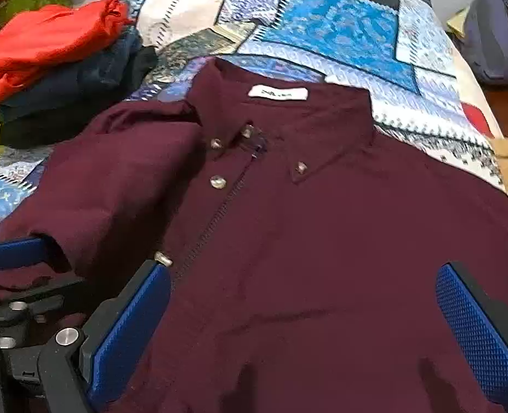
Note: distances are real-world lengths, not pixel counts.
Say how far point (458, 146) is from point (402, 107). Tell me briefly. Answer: approx 86mm
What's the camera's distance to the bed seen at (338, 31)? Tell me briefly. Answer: Looks like 521mm.
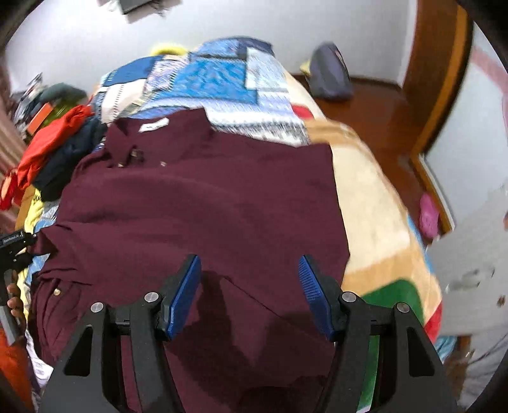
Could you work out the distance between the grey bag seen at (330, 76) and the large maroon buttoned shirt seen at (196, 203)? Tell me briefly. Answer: About 1404mm apart.
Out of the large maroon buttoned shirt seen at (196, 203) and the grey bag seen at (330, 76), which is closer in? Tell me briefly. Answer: The large maroon buttoned shirt is in front.
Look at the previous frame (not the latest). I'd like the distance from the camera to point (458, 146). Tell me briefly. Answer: Somewhere near 331mm.
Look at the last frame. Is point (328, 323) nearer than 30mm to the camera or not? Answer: no
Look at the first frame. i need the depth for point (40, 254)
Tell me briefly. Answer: That's 193mm.
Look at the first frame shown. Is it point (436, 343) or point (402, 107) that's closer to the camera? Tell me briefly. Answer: The nearer one is point (436, 343).
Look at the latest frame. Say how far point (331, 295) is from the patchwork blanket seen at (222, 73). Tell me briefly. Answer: ~605mm
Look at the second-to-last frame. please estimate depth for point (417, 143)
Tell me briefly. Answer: 340mm from the camera.
